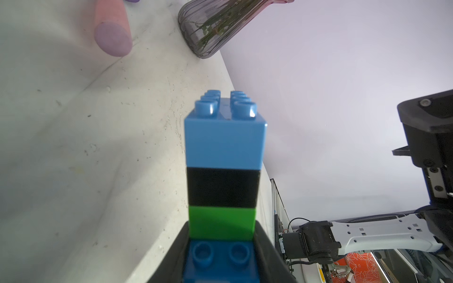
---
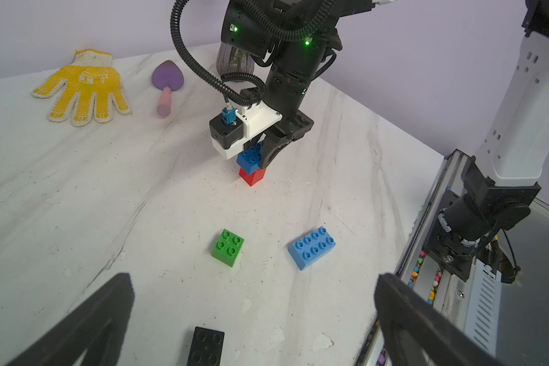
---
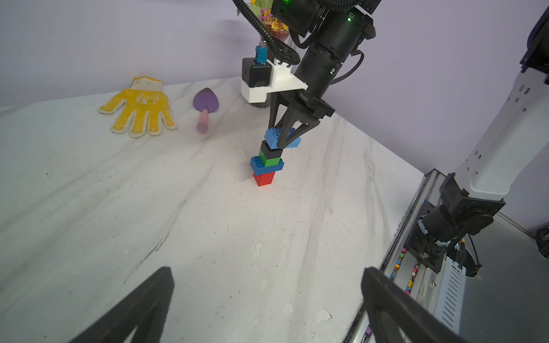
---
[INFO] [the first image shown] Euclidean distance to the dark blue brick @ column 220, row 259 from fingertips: 0.023 m.
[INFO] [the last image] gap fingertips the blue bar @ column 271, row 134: 0.276 m.
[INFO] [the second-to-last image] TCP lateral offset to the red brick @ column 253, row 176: 0.009 m left.
